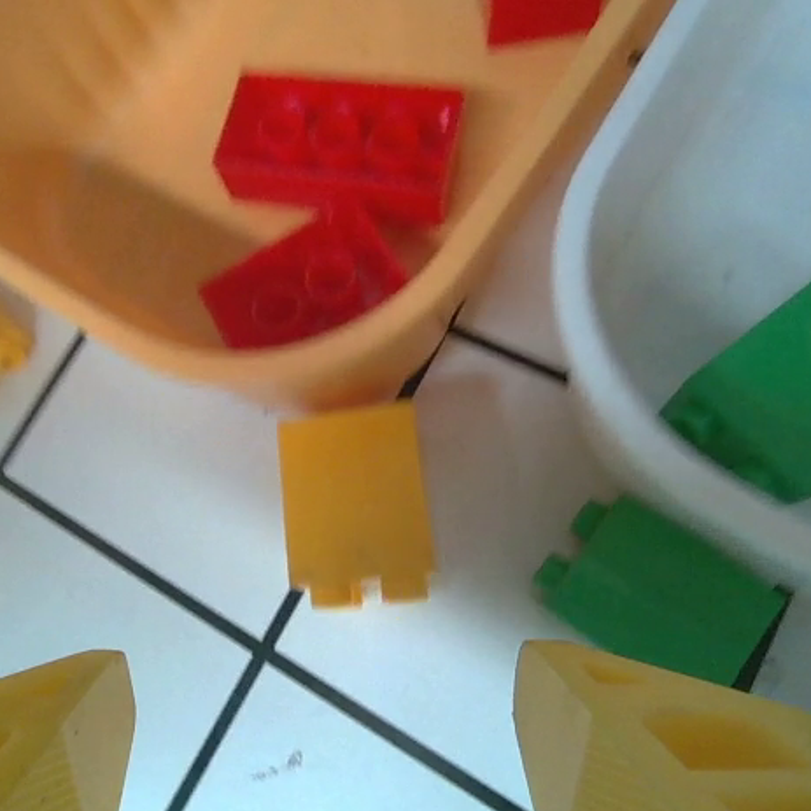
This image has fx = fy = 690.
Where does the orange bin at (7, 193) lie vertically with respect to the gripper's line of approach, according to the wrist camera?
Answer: Offset is 4.3 cm up.
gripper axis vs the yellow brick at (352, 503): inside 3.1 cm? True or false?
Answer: True
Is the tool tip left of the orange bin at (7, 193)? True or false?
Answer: False
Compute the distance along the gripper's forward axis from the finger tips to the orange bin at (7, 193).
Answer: That'd be 14.9 cm.
